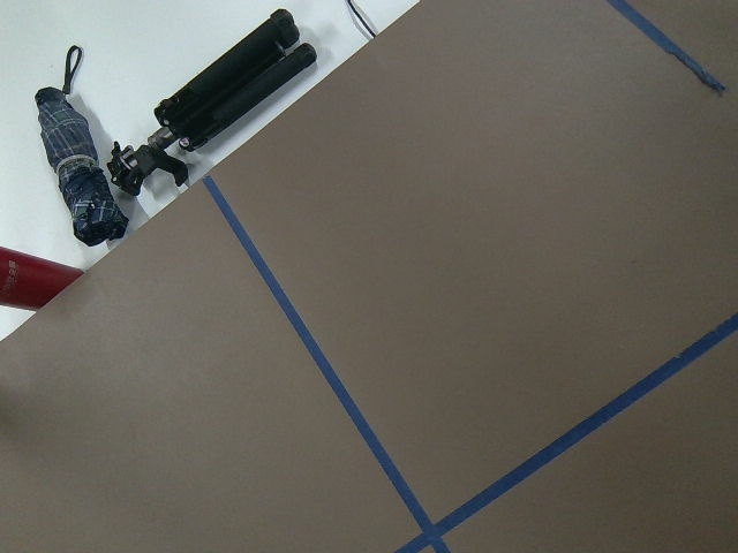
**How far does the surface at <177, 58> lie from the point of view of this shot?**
Approximately 709 millimeters

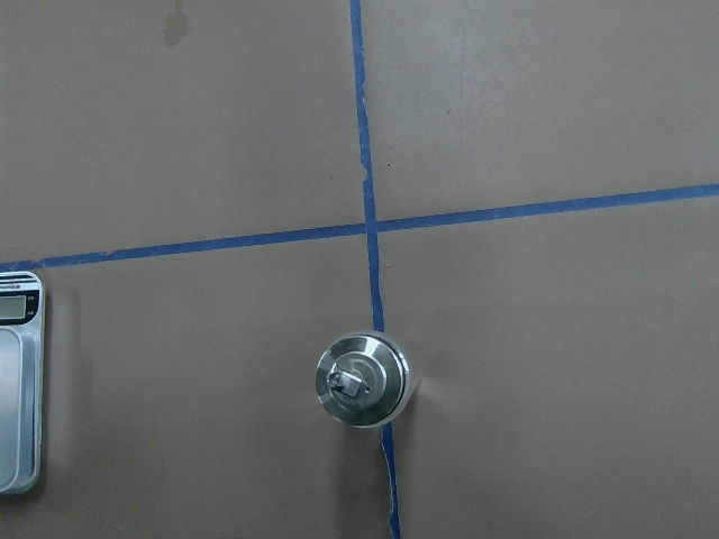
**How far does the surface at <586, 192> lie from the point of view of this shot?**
Approximately 457 millimeters

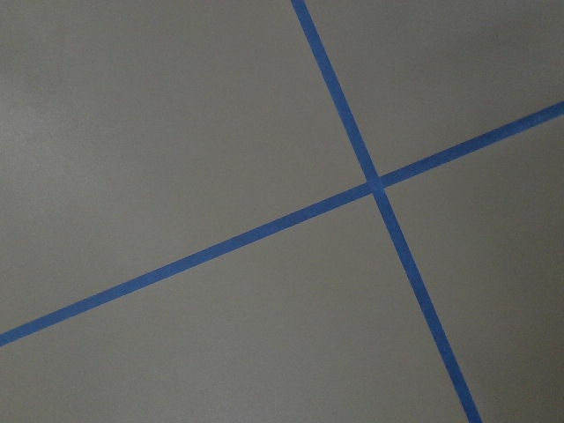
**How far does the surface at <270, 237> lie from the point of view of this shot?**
Approximately 343 millimeters

